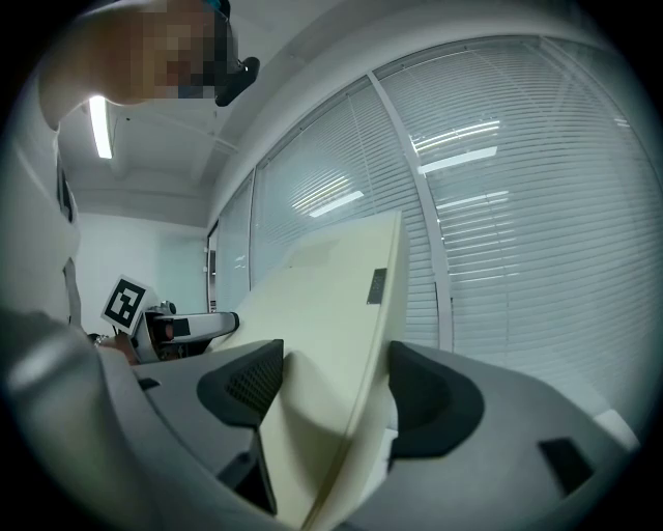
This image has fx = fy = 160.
Query: Which has the larger depth value, the spot at pixel (x=214, y=138) or the spot at pixel (x=281, y=202)?
A: the spot at pixel (x=281, y=202) B: the spot at pixel (x=214, y=138)
Result: B
Query: Checking: how far is the spot at pixel (x=320, y=337) from my camera right now?
A: 9.7 centimeters B: 21.4 centimeters
Result: A
Query: If I'm looking through this camera, how far away is the spot at pixel (x=248, y=215)?
A: 111.6 centimeters B: 163.9 centimeters
Result: A
